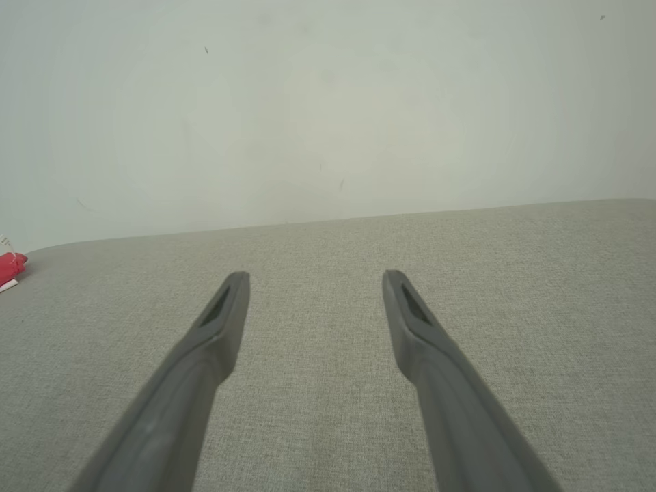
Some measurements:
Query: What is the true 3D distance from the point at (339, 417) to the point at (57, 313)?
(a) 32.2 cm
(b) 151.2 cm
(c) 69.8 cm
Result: a
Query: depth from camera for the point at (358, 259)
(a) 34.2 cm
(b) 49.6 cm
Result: a
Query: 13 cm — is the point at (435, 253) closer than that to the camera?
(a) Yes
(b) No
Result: b
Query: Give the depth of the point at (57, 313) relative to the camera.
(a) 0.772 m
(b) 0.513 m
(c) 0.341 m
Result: c
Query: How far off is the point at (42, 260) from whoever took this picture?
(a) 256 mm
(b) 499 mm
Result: b
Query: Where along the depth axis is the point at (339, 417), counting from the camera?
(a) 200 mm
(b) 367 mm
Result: a
